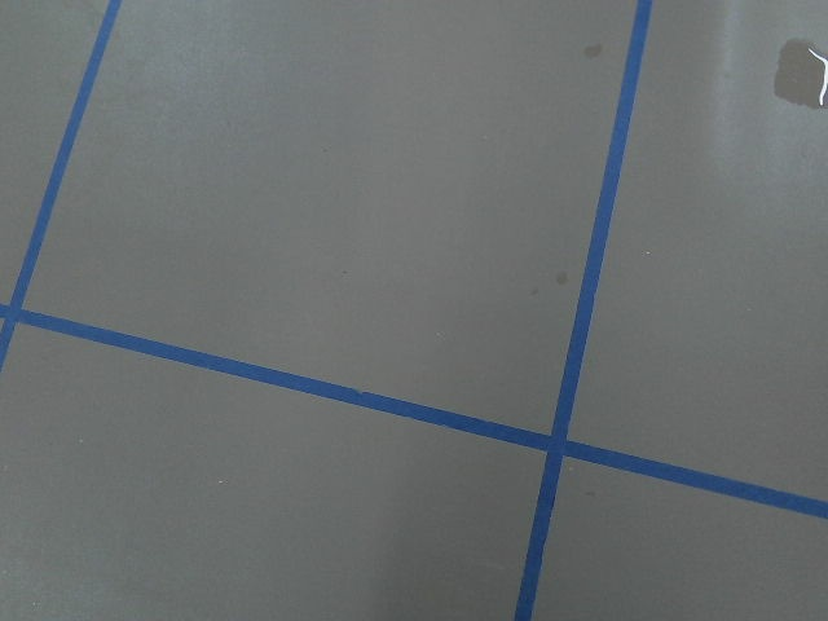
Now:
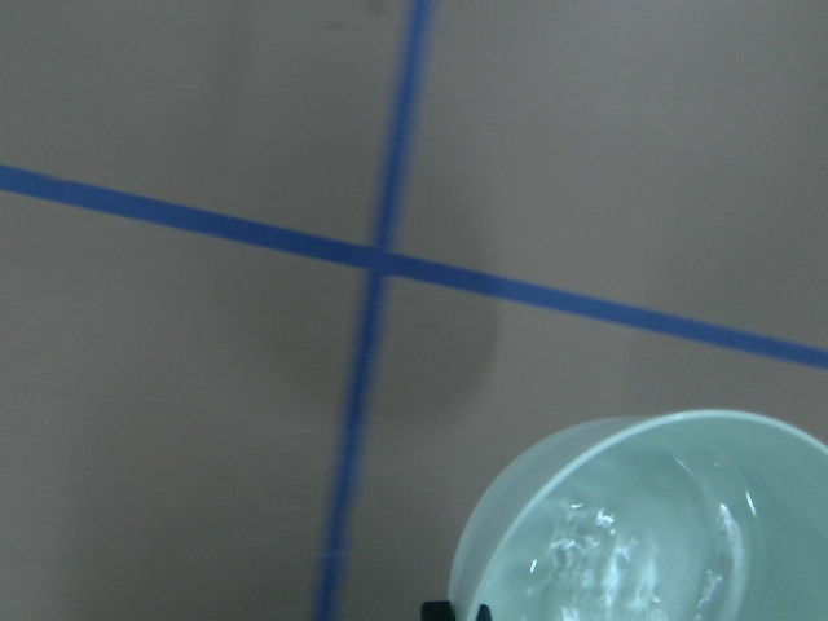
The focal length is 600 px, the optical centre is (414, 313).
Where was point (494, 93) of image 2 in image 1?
[612, 328]
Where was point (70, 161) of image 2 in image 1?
[338, 375]
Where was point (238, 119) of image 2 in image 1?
[438, 349]
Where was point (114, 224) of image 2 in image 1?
[360, 414]
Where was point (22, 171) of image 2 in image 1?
[311, 381]
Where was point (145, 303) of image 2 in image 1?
[375, 466]
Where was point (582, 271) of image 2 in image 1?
[687, 456]
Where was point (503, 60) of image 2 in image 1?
[617, 305]
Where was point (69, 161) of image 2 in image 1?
[338, 375]
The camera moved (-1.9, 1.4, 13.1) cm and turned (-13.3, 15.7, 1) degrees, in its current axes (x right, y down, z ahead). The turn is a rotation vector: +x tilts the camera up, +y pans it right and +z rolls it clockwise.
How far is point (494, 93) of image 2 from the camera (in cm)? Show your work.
Match in image 1: (612, 328)
Lens distortion: small
Corrected for the turn = (612, 328) rotated by (13.3, -15.7, -1) degrees = (441, 187)
Parallax in y = 187 - 93 = 94 px
Pixels from centre = 187 - 313 = -126 px
Depth = (focal length * move down - pixels from centre * move ahead) / parallax = (600 * 1.4 - (-126) * 13.1) / 94 = (840 - (-1650.6)) / 94 = 2490.6 / 94 = 26.5 cm
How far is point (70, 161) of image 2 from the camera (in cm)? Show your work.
Match in image 1: (338, 375)
Lens distortion: small
Corrected for the turn = (338, 375) rotated by (13.3, -15.7, -1) degrees = (159, 237)
Parallax in x = 159 - 70 = 89 px
Pixels from centre = 159 - 414 = -255 px
Depth = (focal length * move right - pixels from centre * move ahead) / parallax = (600 * (-1.9) - (-255) * 13.1) / 89 = (-1140 - (-3340.5)) / 89 = 2200.5 / 89 = 24.7 cm
